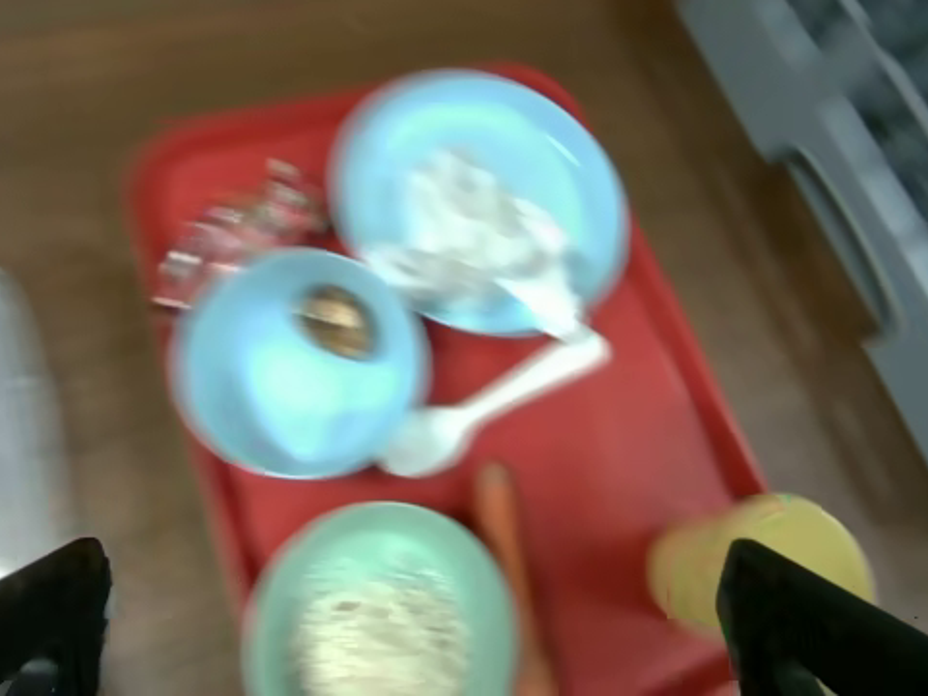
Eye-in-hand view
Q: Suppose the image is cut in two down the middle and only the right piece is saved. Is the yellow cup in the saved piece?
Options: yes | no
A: yes
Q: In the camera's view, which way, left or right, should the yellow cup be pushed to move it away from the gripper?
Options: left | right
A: right
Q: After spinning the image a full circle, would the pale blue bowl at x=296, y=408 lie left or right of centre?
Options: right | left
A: left
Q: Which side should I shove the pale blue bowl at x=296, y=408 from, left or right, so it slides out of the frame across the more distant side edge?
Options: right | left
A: left
